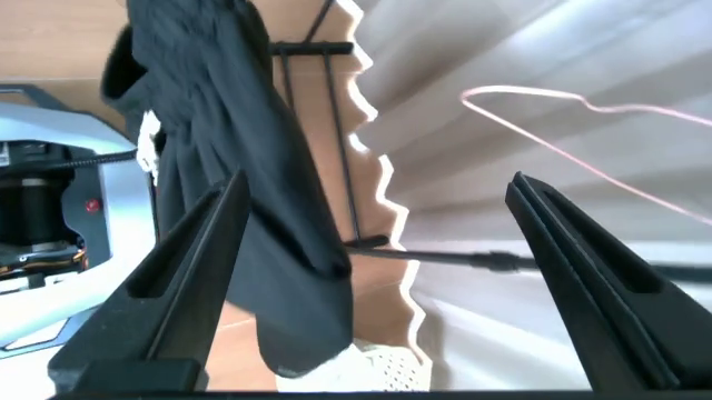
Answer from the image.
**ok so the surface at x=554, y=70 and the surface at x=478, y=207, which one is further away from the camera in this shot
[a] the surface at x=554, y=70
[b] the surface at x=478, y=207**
b

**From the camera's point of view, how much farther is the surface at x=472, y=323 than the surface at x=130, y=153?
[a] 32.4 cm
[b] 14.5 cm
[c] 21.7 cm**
c

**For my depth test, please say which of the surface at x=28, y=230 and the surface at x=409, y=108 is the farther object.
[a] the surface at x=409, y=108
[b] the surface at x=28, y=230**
a

